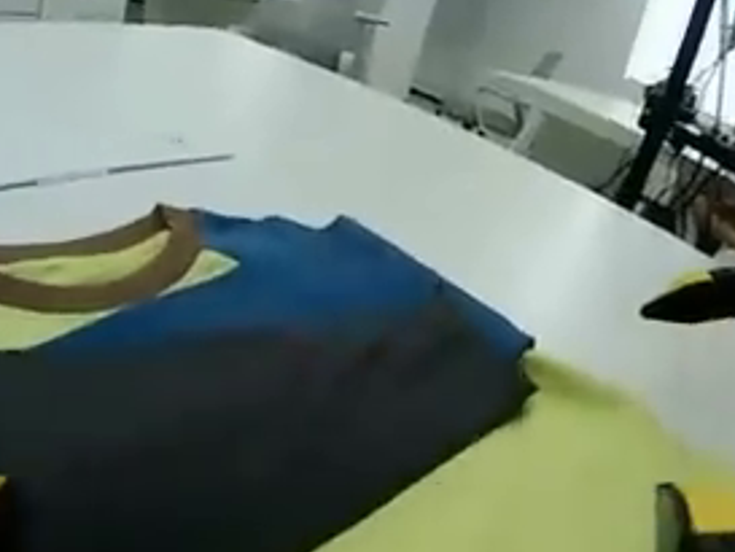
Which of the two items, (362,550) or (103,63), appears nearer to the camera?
(362,550)

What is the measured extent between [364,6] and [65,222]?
13.601 ft

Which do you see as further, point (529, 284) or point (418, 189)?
point (418, 189)

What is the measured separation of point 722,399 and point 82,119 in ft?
1.739

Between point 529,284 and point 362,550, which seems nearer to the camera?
point 362,550

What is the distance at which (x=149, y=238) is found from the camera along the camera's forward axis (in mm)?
289

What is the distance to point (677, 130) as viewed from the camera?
78.0 centimetres

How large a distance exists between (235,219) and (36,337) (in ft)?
0.515

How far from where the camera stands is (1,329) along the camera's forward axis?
0.195m

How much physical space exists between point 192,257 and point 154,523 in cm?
16.3

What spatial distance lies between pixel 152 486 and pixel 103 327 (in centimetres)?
8.4

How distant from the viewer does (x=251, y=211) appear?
36.0 cm

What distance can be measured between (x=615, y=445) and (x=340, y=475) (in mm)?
141

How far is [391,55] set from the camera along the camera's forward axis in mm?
4182

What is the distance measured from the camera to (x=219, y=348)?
231mm

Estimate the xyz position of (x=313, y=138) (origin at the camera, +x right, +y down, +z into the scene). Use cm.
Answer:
(-5.0, -13.0, 52.6)

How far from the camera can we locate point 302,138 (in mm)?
518

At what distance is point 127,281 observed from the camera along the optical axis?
0.251 m

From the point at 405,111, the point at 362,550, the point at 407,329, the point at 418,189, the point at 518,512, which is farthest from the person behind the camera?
the point at 405,111

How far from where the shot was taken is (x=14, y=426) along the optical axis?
0.516ft

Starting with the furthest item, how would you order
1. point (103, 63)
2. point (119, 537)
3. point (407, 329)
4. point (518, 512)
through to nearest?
point (103, 63) > point (407, 329) > point (518, 512) > point (119, 537)

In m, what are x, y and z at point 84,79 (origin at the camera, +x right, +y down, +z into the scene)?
(-0.293, -0.204, 0.513)

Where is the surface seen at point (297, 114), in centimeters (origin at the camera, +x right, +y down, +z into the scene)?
(-7.4, -17.3, 58.9)
